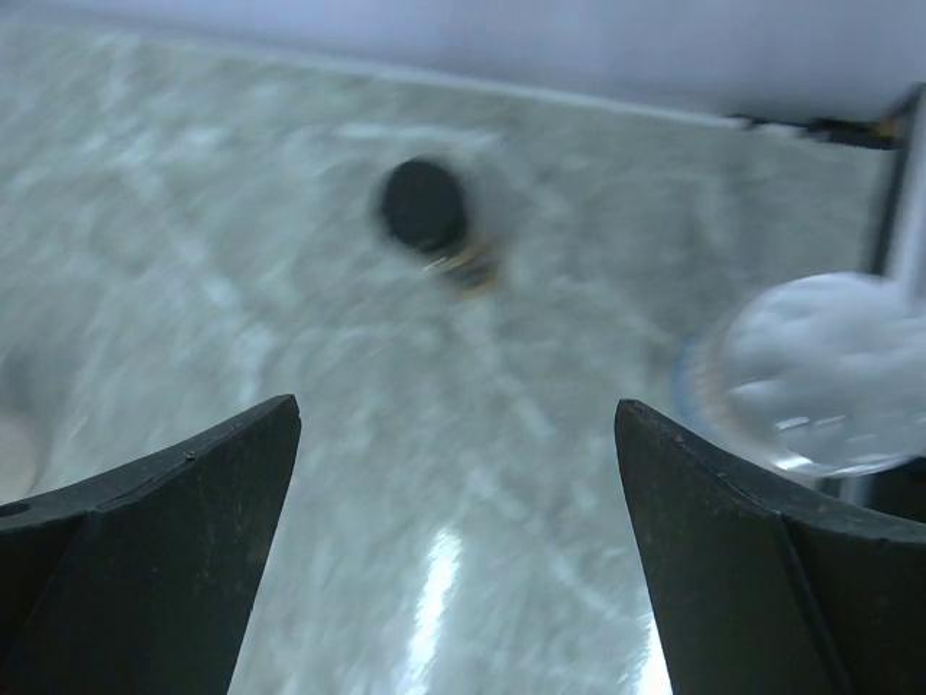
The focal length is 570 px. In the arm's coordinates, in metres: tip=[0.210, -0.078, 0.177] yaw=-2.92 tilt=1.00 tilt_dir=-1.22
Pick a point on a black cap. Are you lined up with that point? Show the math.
Black cap: at (423, 206)
Spot straight below the gripper: (527, 412)
Error right in the picture: about -0.029 m
Error up in the picture: about 0.082 m
Picture right, in the arm's axes = (cos(yaw), sin(yaw)) = (cos(-2.92), sin(-2.92)) = (-0.976, -0.220)
Picture up, in the arm's axes = (-sin(yaw), cos(yaw)) = (0.220, -0.976)
Move = error right * picture right + error up * picture up = -0.029 * (-0.976, -0.220) + 0.082 * (0.220, -0.976) = (0.046, -0.074) m
Goal = tip + move = (0.210, -0.078) + (0.046, -0.074) = (0.256, -0.152) m
Length of the move = sqrt(0.046^2 + (-0.074)^2) = 0.087 m
Lined up (within 0.02 m)? 0.087 >= 0.02, so no
